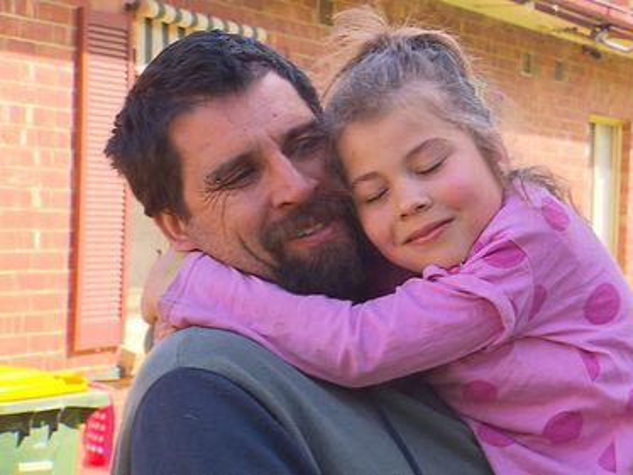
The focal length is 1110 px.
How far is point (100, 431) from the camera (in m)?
5.02
